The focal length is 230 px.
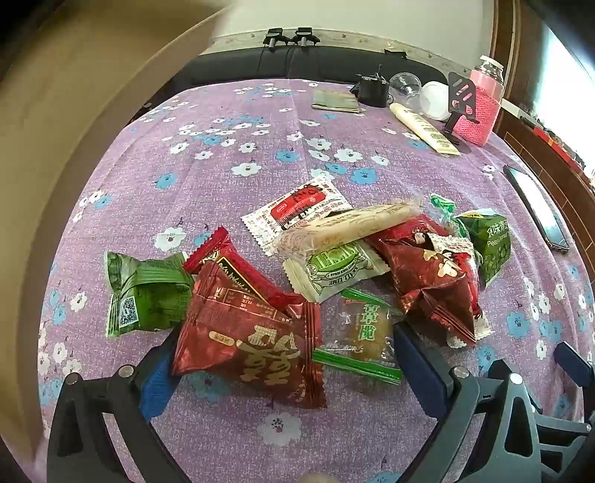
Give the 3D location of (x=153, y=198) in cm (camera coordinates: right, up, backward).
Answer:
(-13.0, 5.4, -17.8)

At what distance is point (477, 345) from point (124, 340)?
8.59 inches

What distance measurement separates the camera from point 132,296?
8.5cm

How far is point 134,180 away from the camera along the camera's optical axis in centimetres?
20.0

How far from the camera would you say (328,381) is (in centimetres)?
9.7

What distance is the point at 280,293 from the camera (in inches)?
4.29

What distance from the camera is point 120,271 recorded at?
90 mm

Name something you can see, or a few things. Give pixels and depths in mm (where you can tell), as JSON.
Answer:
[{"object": "clear green-trimmed packet", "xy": [364, 334]}, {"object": "purple flowered tablecloth", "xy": [230, 156], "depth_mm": 212}, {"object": "green packet", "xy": [145, 293], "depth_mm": 91}, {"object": "gold character", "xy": [266, 336], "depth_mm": 78}, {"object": "green pea bag", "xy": [487, 237], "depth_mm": 119}, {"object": "white lime packet", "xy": [334, 271], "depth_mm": 117}]

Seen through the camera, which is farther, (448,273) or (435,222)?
(435,222)

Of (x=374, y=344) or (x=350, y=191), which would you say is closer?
(x=374, y=344)

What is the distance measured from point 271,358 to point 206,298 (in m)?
0.04

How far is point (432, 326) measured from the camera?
0.357ft

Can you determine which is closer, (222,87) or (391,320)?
(391,320)

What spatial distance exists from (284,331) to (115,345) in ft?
0.37

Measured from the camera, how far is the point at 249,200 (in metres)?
0.17

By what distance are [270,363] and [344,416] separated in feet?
0.16

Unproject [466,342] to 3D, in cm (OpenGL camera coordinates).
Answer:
(8.9, -4.4, -8.6)

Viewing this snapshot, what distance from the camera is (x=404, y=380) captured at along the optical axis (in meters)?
0.10
